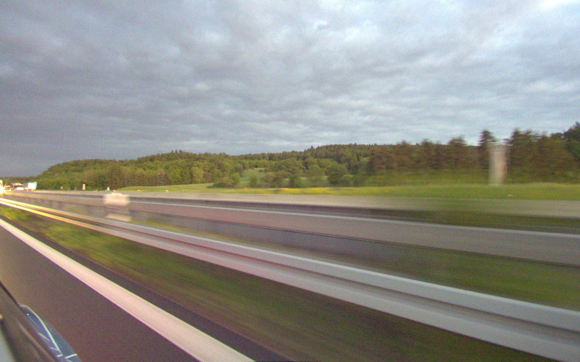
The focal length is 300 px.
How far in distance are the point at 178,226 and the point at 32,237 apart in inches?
180

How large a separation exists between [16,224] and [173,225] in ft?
20.8

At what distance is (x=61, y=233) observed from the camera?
9137 mm

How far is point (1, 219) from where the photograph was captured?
13910mm

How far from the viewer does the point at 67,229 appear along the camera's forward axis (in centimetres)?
970

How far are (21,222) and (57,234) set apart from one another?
5966 millimetres

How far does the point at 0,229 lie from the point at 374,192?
3848 centimetres

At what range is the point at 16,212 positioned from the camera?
1675cm

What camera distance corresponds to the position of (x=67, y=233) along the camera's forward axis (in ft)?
29.6

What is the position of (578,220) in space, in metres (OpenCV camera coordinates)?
(12.33, 1.68, 12.71)

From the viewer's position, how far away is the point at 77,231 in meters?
9.25

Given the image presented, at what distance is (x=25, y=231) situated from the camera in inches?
390

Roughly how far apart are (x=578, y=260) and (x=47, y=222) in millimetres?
15807

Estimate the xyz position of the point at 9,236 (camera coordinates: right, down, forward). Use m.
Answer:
(-8.26, 1.66, 9.03)

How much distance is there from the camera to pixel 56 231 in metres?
9.30

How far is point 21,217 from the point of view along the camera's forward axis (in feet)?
44.4

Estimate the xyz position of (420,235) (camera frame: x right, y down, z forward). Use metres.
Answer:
(4.31, 1.72, 9.57)

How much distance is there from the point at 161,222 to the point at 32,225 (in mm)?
5192
